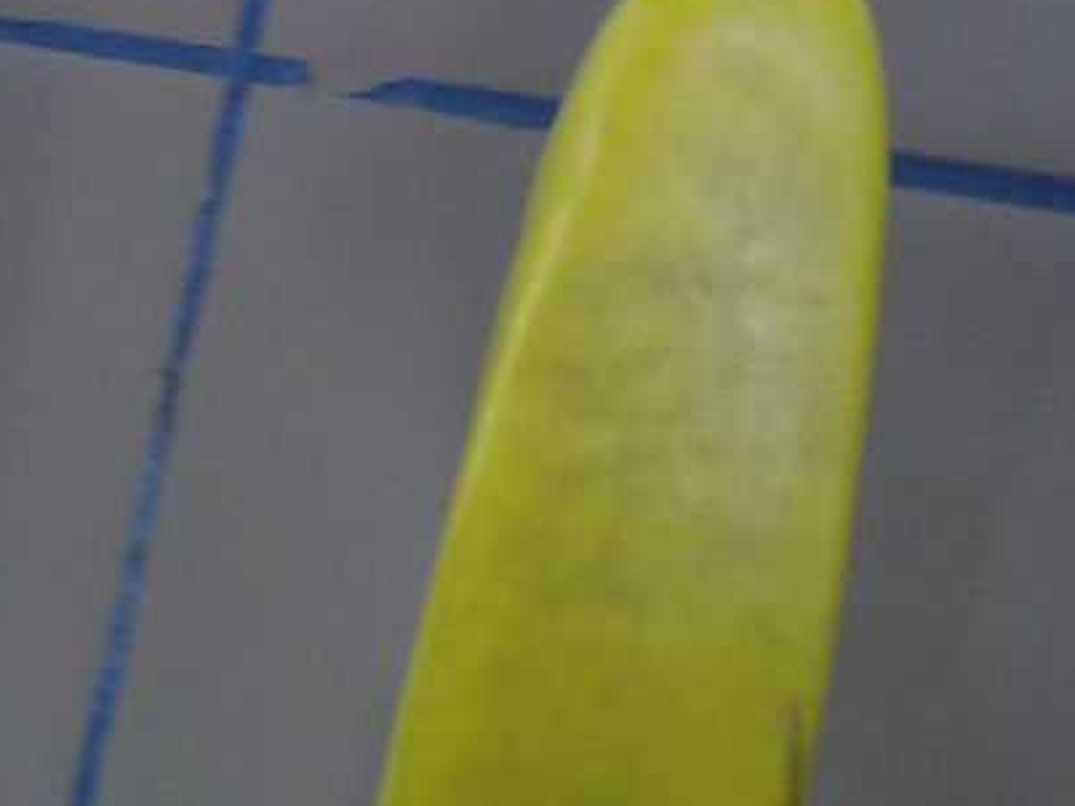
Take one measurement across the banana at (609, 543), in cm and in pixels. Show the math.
Real size ≈ 3.8 cm
Edge pixels: (454, 508), (839, 597)
Size in the image = √((839 - 454)² + (597 - 508)²) = 395 px
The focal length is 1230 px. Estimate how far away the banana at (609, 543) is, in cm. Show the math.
Depth = focal length · real size / size in the image = 1230 · 3.8 / 395 = 11.8 cm
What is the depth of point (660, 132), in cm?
12.3
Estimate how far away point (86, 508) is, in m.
0.446
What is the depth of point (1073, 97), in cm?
33.9
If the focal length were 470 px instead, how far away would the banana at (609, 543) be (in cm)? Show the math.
Depth = focal length · real size / size in the image = 470 · 3.8 / 395 = 4.5 cm
